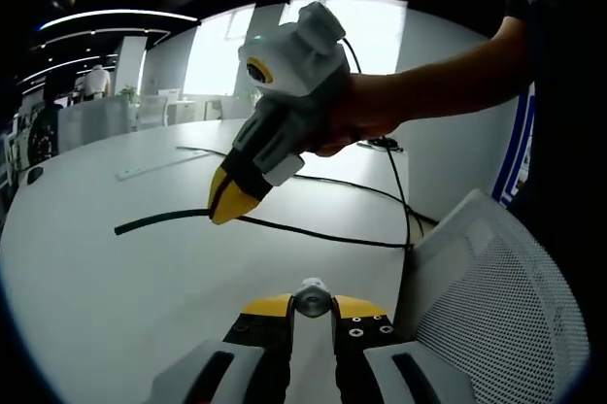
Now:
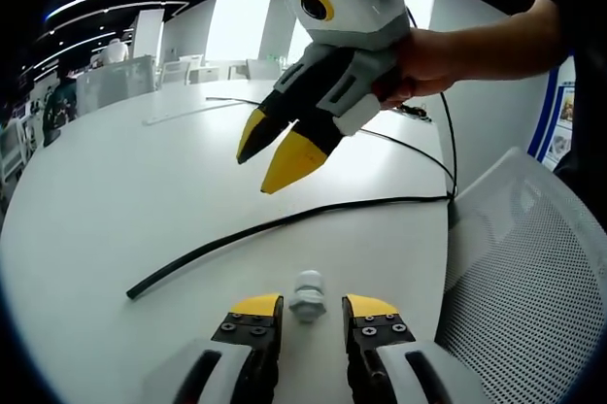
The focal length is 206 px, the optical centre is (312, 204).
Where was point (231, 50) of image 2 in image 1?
[208, 86]
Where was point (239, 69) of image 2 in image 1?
[215, 104]
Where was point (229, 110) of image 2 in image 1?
[198, 163]
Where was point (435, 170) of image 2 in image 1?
[397, 213]
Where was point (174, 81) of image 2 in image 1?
[152, 115]
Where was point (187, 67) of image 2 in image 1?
[165, 102]
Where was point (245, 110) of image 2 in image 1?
[212, 163]
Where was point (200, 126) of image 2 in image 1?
[169, 182]
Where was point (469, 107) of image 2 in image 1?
[440, 131]
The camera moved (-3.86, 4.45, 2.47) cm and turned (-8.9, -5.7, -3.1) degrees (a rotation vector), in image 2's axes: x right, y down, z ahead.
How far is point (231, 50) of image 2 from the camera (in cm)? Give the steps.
Match in image 1: (208, 86)
Lens distortion: too large to triangulate
Estimated depth ≈ 302.4 cm
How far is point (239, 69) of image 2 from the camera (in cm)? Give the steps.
Match in image 1: (215, 104)
Lens distortion: too large to triangulate
Estimated depth ≈ 269.8 cm
